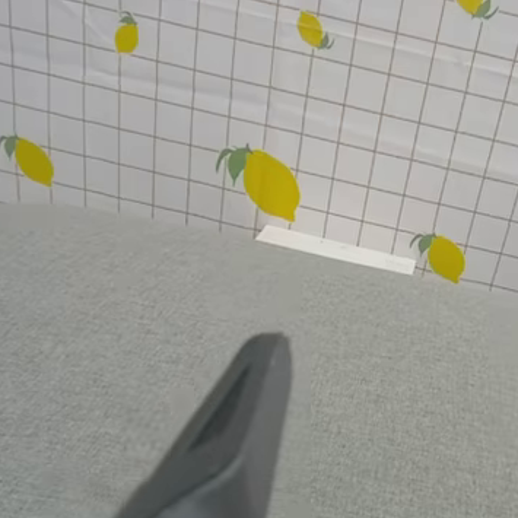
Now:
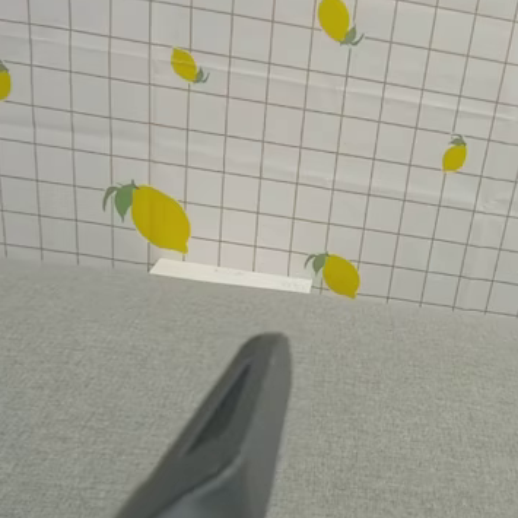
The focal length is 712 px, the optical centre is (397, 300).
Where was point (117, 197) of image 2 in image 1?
[230, 160]
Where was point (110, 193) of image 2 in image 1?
[224, 155]
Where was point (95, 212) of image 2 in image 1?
[208, 173]
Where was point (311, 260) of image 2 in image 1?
[417, 240]
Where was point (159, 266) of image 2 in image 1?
[265, 233]
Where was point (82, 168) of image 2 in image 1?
[199, 128]
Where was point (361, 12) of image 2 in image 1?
out of view
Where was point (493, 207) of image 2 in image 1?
out of view
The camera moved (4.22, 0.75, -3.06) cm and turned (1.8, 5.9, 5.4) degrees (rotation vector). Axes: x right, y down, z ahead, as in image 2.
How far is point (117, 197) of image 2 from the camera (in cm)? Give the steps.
Match in image 1: (230, 160)
Lens distortion: small
With the camera's turn undone = (230, 160) rotated by (-1.8, -5.9, -5.4) degrees = (140, 199)
Disparity in x = 140 - 117 = 23 px
Pixels from centre = 140 - 397 = -257 px
Depth = (focal length × move right - pixels from centre × move ahead) / disparity = (712 × 4.22 - (-257) × (-3.06)) / 23 = (3004.64 - 786.42) / 23 = 2218.22 / 23 = 96.4 cm
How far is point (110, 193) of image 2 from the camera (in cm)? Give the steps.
Match in image 1: (224, 155)
Lens distortion: small
With the camera's turn undone = (224, 155) rotated by (-1.8, -5.9, -5.4) degrees = (133, 195)
Disparity in x = 133 - 110 = 23 px
Pixels from centre = 133 - 397 = -264 px
Depth = (focal length × move right - pixels from centre × move ahead) / disparity = (712 × 4.22 - (-264) × (-3.06)) / 23 = (3004.64 - 807.84) / 23 = 2196.8 / 23 = 95.5 cm
